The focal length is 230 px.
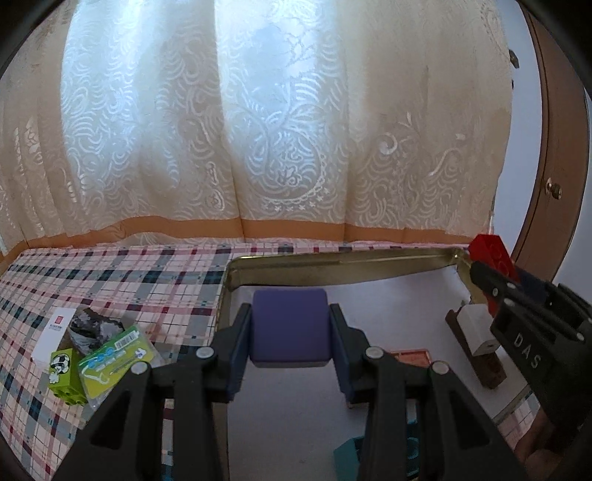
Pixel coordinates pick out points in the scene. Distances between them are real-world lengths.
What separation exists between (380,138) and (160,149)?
0.286 m

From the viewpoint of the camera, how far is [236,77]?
0.198m

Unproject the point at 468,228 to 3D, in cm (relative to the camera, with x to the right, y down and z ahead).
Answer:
(33.4, -4.7, 32.5)

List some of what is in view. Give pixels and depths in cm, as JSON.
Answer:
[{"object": "purple block", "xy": [289, 324], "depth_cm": 10.6}, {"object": "gold-rimmed tray", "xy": [333, 261], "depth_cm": 22.3}, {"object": "white adapter", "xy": [476, 328], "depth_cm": 13.9}]

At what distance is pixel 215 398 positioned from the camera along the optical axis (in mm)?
66

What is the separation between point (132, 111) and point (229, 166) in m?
0.184

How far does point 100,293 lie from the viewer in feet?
0.685

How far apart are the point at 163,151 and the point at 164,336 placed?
8.77 inches

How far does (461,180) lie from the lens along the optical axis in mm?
266

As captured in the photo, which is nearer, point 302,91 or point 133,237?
point 302,91

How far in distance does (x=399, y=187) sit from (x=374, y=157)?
0.059m

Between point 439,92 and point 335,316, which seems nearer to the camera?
point 335,316

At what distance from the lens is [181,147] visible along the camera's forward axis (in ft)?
0.760

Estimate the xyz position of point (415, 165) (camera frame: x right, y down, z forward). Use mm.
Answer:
(175, -121, 262)

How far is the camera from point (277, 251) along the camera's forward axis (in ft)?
0.987

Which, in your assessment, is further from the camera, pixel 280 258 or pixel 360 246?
pixel 360 246

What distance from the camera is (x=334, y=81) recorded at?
19.4cm

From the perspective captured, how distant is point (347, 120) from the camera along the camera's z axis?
22.9 centimetres
